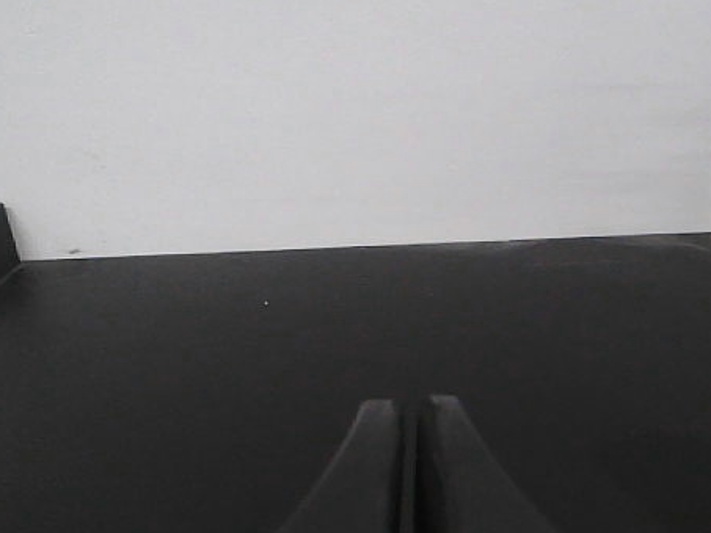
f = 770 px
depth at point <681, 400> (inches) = 22
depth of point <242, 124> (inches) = 32
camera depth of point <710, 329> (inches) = 26
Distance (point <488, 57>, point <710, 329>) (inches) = 13
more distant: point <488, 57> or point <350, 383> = point <488, 57>
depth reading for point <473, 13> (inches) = 30
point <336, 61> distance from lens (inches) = 30
